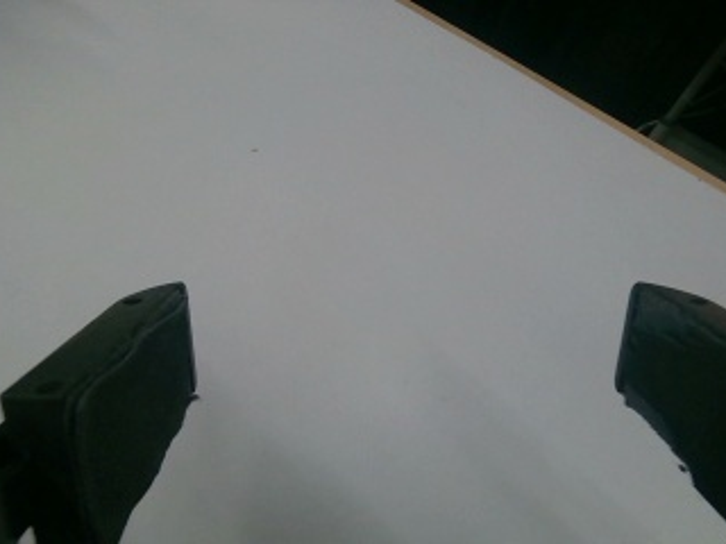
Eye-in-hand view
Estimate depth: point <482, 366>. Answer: Roughly 17.5 cm from the viewpoint.
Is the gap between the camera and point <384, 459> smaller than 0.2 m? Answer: Yes.
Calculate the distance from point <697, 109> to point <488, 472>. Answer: Looks like 170.8 cm.
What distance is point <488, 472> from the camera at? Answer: That's 14.6 cm.
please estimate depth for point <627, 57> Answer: Estimated at 167.4 cm.
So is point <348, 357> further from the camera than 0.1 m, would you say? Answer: Yes.
